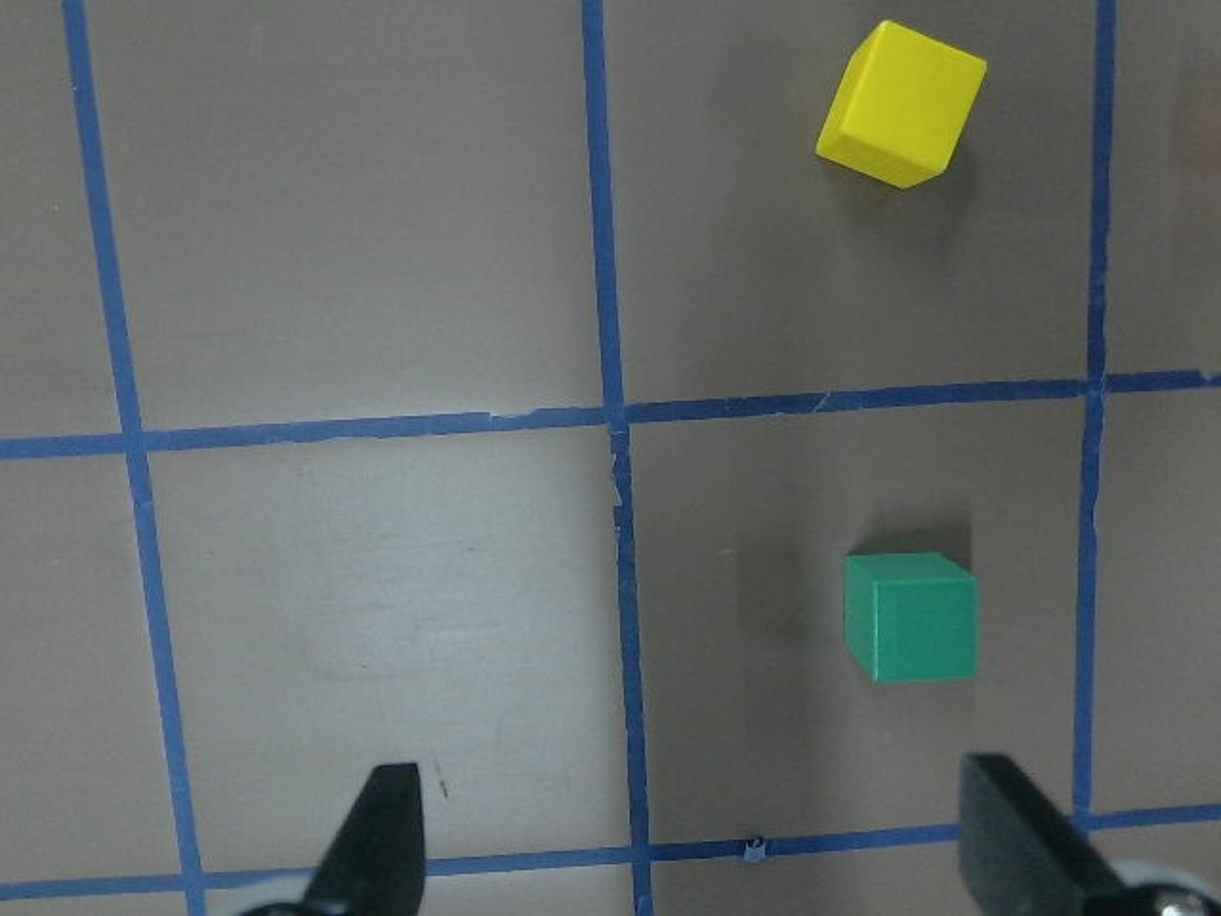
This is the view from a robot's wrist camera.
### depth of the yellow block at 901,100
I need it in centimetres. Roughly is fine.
38 centimetres

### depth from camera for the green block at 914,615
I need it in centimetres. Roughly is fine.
41 centimetres

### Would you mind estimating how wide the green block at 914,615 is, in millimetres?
62 millimetres

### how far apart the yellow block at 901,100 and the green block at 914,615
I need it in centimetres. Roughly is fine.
23 centimetres

